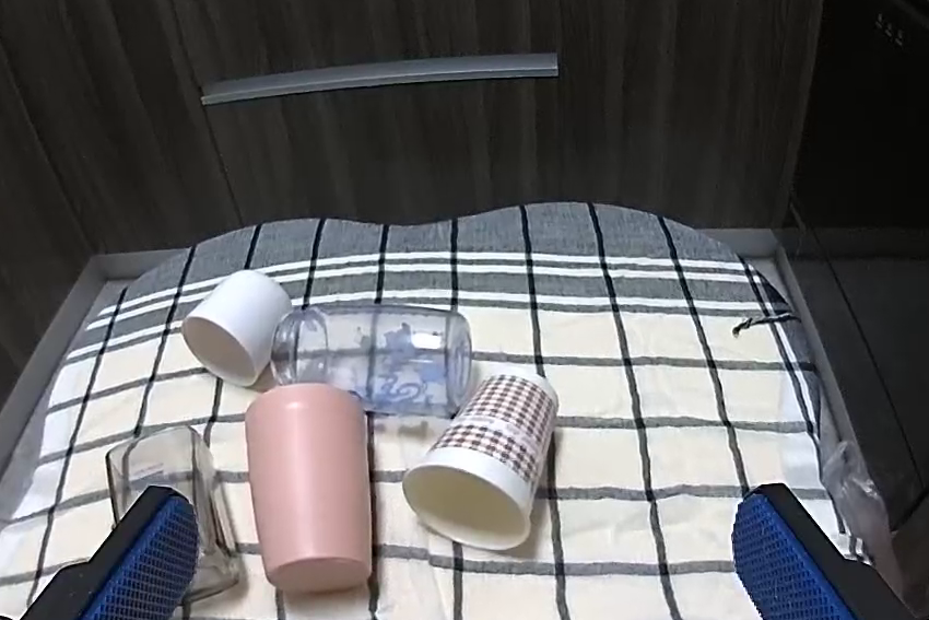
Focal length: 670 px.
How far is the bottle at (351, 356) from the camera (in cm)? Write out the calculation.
Actual size ≈ 13.2 cm
Edges: (273, 353), (471, 362)
Size in pixels = sqrt((471 - 273)^2 + (362 - 353)^2) = 198 px
Depth = focal length * actual size / size in pixels = 670 * 13.2 / 198 = 44.7 cm
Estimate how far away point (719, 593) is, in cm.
33.6
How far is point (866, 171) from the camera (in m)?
0.784
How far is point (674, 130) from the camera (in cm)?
106.0
